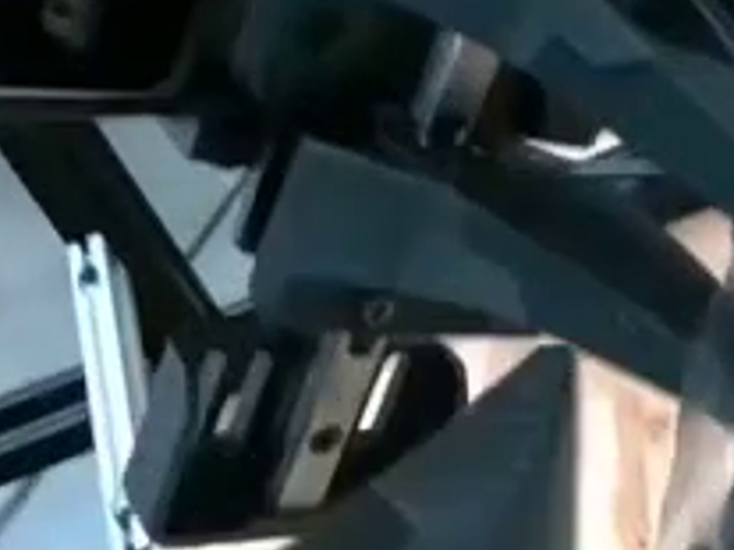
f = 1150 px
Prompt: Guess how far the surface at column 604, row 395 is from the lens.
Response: 43 centimeters or so.

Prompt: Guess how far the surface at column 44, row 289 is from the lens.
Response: 346 centimeters or so.

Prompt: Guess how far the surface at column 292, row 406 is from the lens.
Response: 20 centimeters or so.

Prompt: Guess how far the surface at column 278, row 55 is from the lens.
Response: 16 centimeters or so.

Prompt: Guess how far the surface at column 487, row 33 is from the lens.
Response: 14 centimeters or so.

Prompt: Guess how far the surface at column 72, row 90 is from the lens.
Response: 16 centimeters or so.

